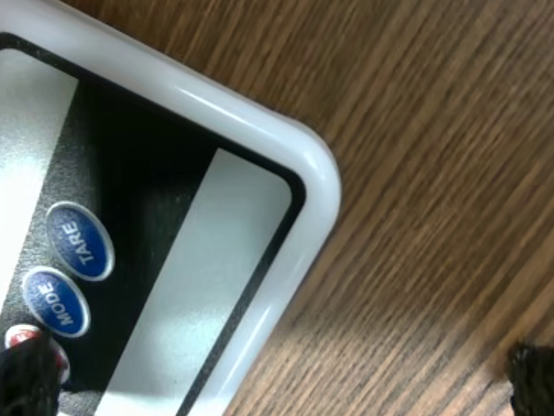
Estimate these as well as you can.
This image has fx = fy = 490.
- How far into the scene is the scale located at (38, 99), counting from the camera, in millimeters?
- 77 mm
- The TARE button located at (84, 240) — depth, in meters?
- 0.085 m
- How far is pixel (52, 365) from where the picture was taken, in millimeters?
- 95 mm
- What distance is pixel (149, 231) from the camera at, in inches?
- 3.3 in
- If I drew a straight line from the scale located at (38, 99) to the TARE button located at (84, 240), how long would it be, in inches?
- 1.0 in
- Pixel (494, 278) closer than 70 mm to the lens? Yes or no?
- No
